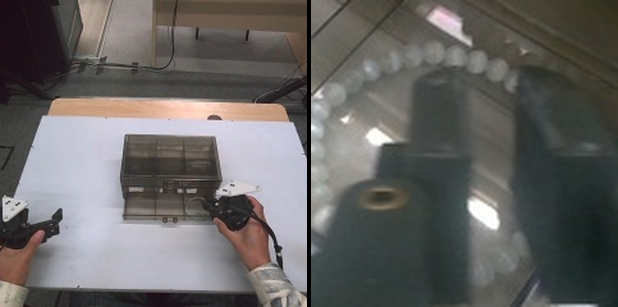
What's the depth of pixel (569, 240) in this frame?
7.9 cm.

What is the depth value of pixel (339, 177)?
12.6 cm.

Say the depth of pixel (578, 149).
7.8 cm.

